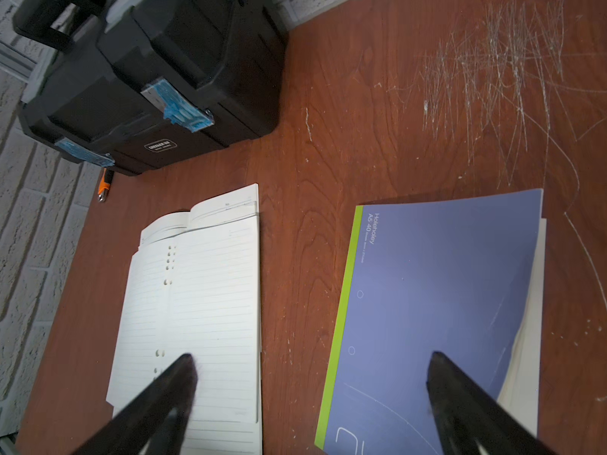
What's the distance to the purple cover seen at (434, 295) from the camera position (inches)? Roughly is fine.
8 in

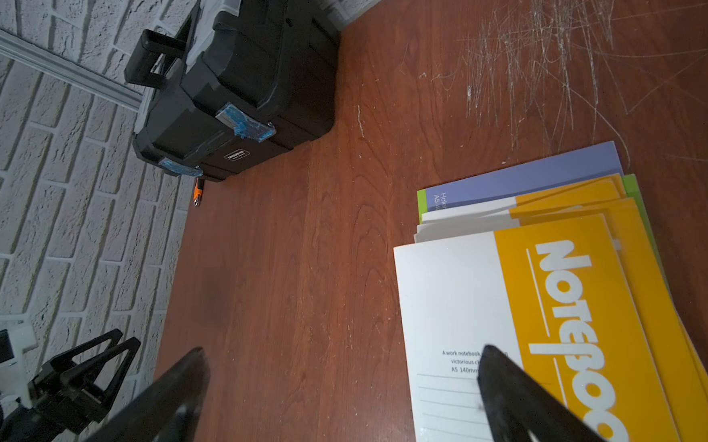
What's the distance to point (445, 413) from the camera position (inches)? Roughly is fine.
8 in

